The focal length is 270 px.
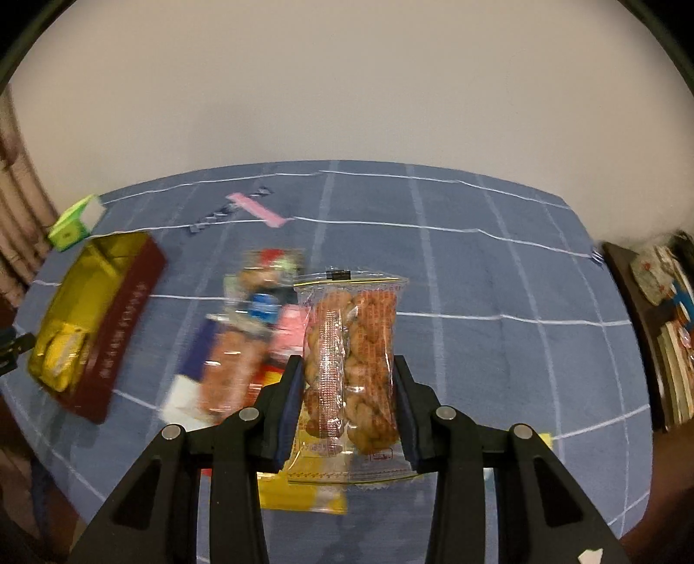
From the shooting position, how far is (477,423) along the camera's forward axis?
18.1 cm

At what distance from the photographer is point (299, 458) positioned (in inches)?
3.67

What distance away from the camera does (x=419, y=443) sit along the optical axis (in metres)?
0.07

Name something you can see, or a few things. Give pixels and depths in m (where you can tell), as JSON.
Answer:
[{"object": "clear twisted-snack packet", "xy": [351, 360]}, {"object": "blue checked cloth", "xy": [499, 282], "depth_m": 0.264}]

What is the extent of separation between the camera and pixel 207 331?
0.21m

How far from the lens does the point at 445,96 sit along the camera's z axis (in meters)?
0.31

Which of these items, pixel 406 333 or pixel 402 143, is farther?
pixel 402 143

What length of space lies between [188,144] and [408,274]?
0.48 meters

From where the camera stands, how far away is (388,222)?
1.047ft

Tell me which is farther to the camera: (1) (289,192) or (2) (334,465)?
(1) (289,192)

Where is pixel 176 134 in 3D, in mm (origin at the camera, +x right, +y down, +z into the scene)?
(-332, -315, 374)

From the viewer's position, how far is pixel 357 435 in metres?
0.09

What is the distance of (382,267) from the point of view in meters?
0.28

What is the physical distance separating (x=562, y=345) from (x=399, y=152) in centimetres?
37.6

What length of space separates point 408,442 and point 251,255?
0.22 m

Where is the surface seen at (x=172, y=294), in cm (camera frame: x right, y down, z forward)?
(-20.1, -0.1, 26.4)

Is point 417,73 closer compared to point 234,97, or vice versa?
point 417,73
